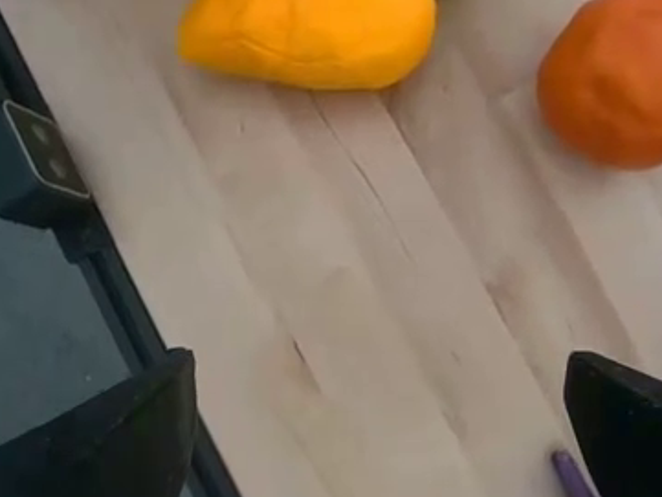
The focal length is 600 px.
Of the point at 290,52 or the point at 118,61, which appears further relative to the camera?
the point at 118,61

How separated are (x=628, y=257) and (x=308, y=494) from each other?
191 millimetres

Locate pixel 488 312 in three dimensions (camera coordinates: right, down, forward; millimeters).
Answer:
(76, 31, 285)

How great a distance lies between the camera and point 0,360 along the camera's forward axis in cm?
112.8

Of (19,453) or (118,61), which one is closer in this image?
(19,453)

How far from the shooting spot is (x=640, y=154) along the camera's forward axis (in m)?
0.248

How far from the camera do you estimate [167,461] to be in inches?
3.47

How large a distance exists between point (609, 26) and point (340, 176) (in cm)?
13.2

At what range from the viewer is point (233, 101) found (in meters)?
0.301

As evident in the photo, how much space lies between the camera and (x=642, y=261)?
0.935ft

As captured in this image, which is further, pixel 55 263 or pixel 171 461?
pixel 55 263

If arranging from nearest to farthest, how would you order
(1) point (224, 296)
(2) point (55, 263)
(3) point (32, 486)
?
(3) point (32, 486) → (1) point (224, 296) → (2) point (55, 263)

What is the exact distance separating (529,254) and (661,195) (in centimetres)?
7.1

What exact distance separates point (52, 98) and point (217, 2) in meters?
0.108

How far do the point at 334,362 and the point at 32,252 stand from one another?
1048 millimetres

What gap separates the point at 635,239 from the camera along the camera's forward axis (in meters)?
0.286

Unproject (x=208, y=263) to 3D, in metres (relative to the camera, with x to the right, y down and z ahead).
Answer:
(-0.060, 0.007, 0.293)

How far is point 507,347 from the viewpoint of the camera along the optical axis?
0.927 ft

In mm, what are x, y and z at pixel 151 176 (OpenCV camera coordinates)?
(-90, -36, 299)

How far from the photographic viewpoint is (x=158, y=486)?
0.280 ft

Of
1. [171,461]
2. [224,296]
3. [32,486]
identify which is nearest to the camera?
[32,486]

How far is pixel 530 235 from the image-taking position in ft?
0.946

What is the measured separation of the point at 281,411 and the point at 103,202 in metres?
0.136
